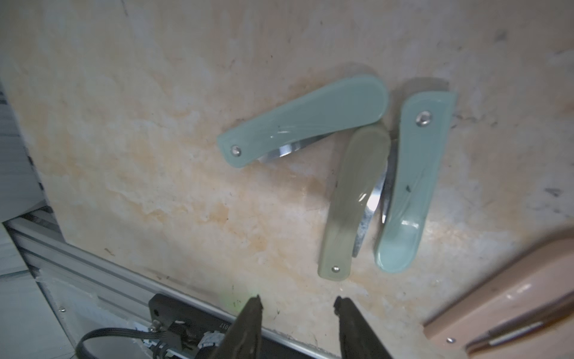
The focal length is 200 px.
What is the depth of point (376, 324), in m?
0.158
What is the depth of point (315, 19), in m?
0.096
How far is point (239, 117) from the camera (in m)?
0.124
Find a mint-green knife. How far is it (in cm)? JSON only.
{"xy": [349, 103], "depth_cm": 9.9}
